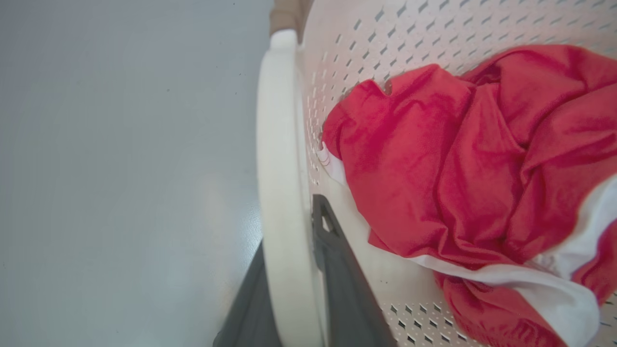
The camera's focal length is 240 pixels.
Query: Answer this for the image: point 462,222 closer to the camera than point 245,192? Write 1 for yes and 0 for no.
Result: 1
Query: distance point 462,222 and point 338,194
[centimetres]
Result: 9.2
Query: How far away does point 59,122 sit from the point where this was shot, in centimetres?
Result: 36.0
